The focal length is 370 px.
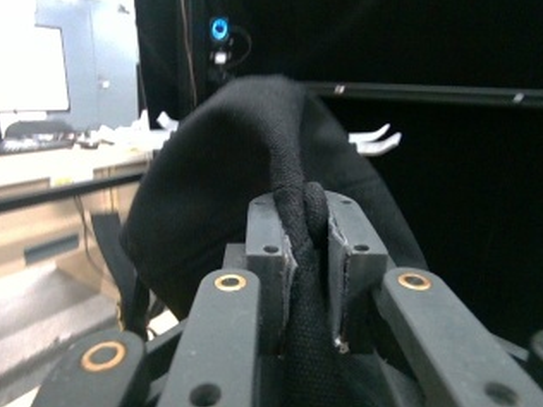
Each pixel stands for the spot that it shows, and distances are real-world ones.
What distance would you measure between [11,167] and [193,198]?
1.40 metres

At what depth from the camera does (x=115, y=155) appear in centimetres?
148.8

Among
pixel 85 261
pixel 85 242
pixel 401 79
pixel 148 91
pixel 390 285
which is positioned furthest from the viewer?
pixel 85 261

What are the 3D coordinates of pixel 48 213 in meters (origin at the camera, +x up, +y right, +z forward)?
(-0.038, -0.828, 1.349)

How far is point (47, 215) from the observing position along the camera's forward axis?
1.35 metres

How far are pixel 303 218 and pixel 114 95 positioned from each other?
4.71m

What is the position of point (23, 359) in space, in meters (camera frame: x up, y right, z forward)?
(-0.555, -0.881, 1.281)

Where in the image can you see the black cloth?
(258, 169)

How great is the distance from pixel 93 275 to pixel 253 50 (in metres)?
1.21

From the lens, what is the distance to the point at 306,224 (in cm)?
11.2

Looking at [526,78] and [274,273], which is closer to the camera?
[274,273]

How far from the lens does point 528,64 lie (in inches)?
37.39

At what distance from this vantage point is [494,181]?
1.06m

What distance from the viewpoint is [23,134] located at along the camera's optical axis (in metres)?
1.62

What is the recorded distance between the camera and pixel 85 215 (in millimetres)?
1441

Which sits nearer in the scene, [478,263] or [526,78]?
[526,78]

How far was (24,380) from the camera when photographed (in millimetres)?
1197

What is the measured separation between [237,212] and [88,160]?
1.42 meters
